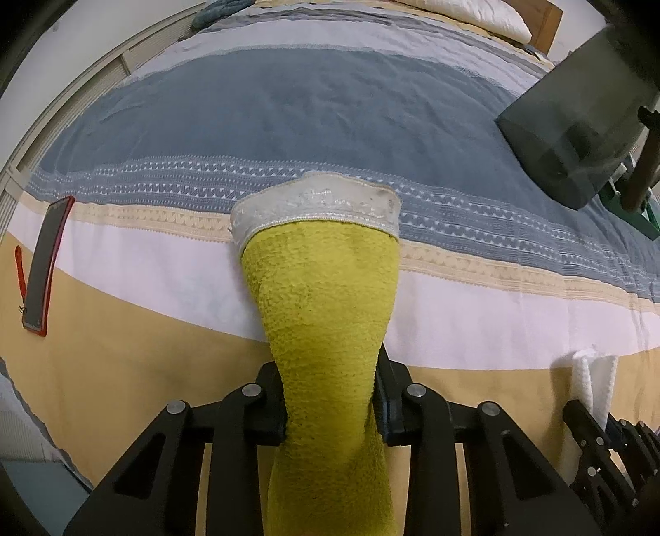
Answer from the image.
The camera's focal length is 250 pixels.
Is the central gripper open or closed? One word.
Closed
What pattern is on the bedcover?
Wide stripes
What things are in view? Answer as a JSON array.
["yellow towel", "striped bedcover", "phone", "white pillow", "grey translucent container", "white cloth", "black gripper"]
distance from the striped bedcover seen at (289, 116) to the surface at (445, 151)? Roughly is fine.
about 14 centimetres
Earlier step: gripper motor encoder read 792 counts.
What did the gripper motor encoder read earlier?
792 counts
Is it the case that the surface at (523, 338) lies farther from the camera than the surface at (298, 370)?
yes
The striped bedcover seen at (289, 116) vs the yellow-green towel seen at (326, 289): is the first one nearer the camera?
no
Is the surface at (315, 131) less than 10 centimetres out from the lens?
no
